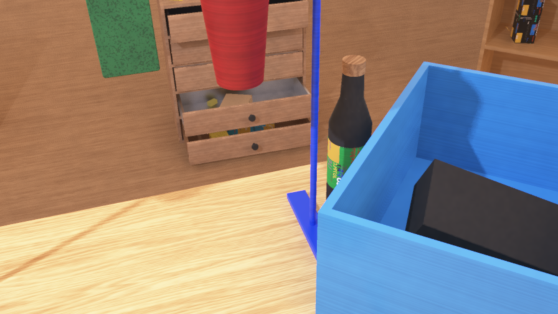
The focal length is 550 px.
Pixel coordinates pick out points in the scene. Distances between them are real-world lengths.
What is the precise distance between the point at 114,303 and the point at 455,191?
0.431 m

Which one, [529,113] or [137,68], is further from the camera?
[529,113]

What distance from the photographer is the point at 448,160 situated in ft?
2.950

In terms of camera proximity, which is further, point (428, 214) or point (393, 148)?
point (393, 148)

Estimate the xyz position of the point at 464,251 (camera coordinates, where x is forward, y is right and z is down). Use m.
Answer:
(0.500, 0.169, 0.086)

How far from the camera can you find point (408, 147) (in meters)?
0.843

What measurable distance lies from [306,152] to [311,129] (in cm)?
152.9

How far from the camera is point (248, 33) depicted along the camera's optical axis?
0.536 m

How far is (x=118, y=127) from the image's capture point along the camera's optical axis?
2.408m

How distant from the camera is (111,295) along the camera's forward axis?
27.12 inches

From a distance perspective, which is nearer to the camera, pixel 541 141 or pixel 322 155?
pixel 541 141

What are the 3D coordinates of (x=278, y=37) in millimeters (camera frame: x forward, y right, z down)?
(2138, -1, -465)

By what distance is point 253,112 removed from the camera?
211.0 cm

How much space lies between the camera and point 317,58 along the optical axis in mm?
632

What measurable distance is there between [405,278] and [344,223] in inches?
3.20

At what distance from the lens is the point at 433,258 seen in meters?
0.512

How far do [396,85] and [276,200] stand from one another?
6.510 feet
